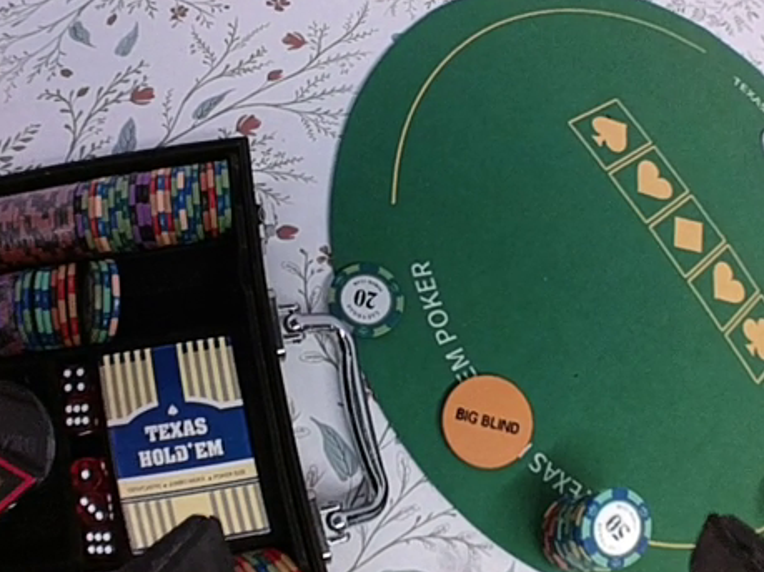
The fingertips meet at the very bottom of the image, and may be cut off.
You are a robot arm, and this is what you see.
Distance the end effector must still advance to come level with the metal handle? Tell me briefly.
Around 6 inches to go.
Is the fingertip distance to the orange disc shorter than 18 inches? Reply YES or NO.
YES
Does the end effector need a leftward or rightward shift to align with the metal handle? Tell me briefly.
Left, I think.
